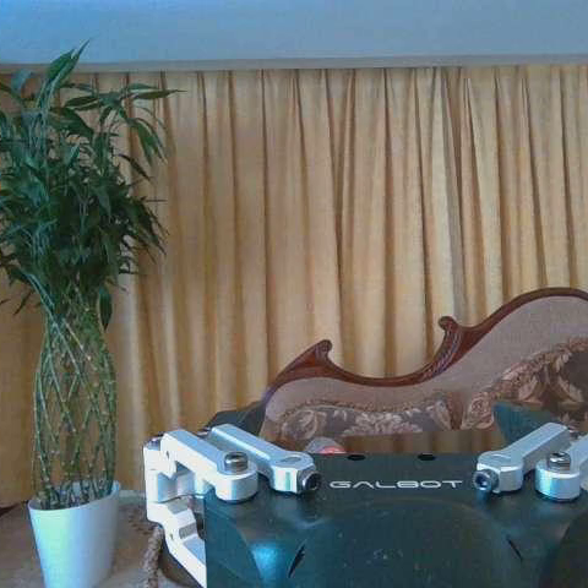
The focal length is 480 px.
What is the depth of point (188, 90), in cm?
262.5
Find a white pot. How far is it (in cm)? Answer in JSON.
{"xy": [75, 538], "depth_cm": 184.4}
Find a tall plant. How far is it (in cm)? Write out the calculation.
Pixel: (66, 223)
Opposite edges: (41, 503), (69, 52)
Size in the image = sqrt((69 - 41)**2 + (503 - 52)**2) = 452 px
Actual size ~ 171.3 cm
Distance from the camera = focal length * actual size / size in the image = 480 * 171.3 / 452 = 181.9 cm
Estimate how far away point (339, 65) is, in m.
2.633
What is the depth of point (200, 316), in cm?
264.3
